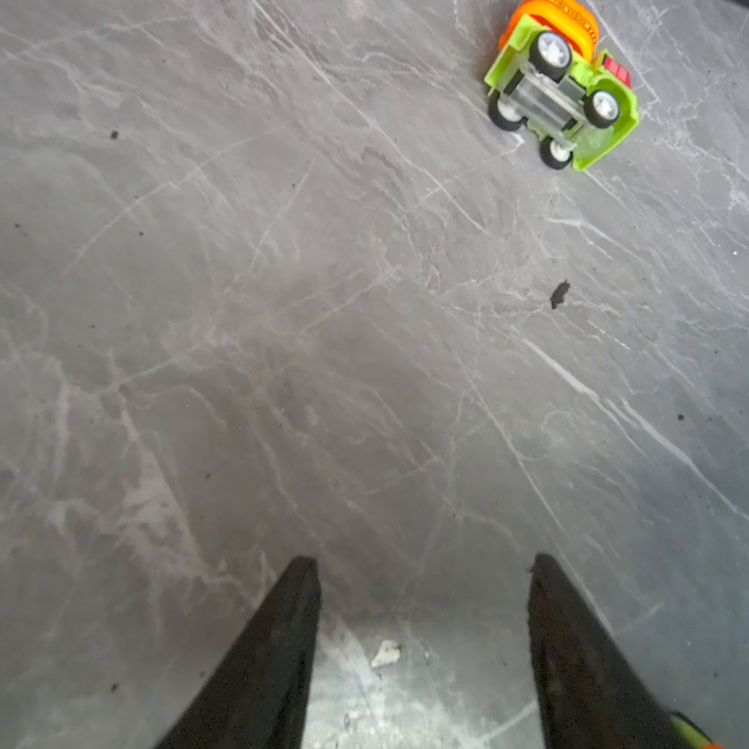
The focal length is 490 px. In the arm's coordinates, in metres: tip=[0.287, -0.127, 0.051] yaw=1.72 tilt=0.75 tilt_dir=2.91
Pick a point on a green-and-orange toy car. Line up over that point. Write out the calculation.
Green-and-orange toy car: at (558, 89)
Spot straight below the gripper: (370, 541)
Gap right in the image ≈ 0.051 m
Gap up in the image ≈ 0.125 m
Image right, in the arm's axes = (cos(yaw), sin(yaw)) = (cos(1.72), sin(1.72)) = (-0.149, 0.989)
Image up, in the arm's axes = (-sin(yaw), cos(yaw)) = (-0.989, -0.149)
Move = gap right × image right + gap up × image up = 0.051 × (-0.149, 0.989) + 0.125 × (-0.989, -0.149) = (-0.131, 0.032) m
Target = tip + move = (0.287, -0.127) + (-0.131, 0.032) = (0.156, -0.095) m
Distance to move = √((-0.131)² + 0.032²) = 0.135 m
Lined up already (within 0.02 m)? 0.135 ≥ 0.02, so no
